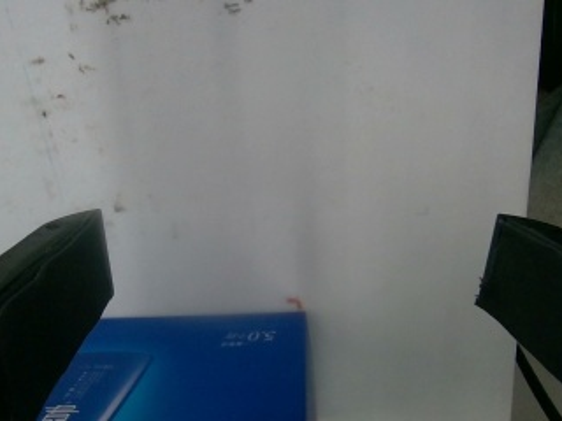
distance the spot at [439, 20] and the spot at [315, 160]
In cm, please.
10.1 centimetres.
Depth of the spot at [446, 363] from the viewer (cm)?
27.5 centimetres.
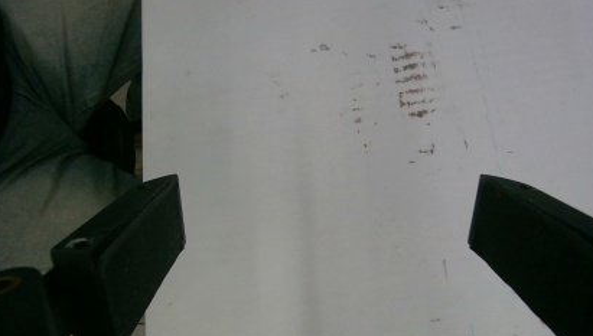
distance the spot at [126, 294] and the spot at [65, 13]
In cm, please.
46.5 centimetres.
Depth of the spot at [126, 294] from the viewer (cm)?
6.5 centimetres.
